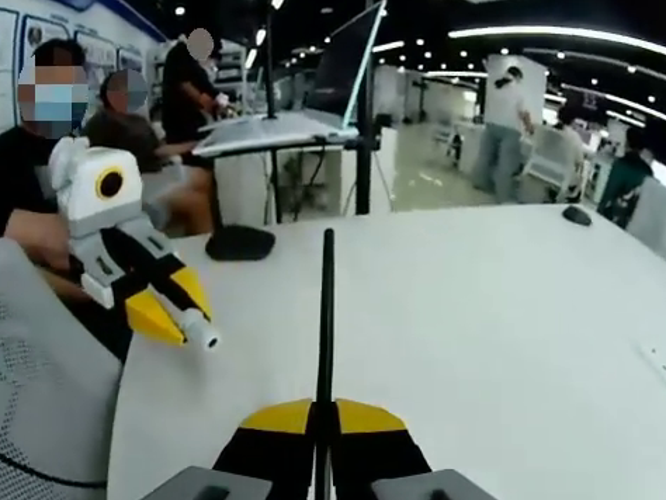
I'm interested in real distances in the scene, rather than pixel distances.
How far is pixel column 308, row 63 to pixel column 315, row 372?
Answer:
That's roughly 546.3 cm.
Judging from the image, how far is pixel column 287, row 268 from pixel column 509, row 340?
Answer:
It comes to 28.3 cm.
Give me the depth of pixel column 308, row 63.
Answer:
Roughly 450.4 cm from the viewpoint.
Please verify whether the lens is less than 100 cm from pixel column 321, row 231. Write 1 for yes and 0 for no.
Answer:
1
Tell me how far into the scene pixel column 315, row 372 sits, measured from the camera.
Answer:
Pixel column 315, row 372 sits about 23.8 cm away.
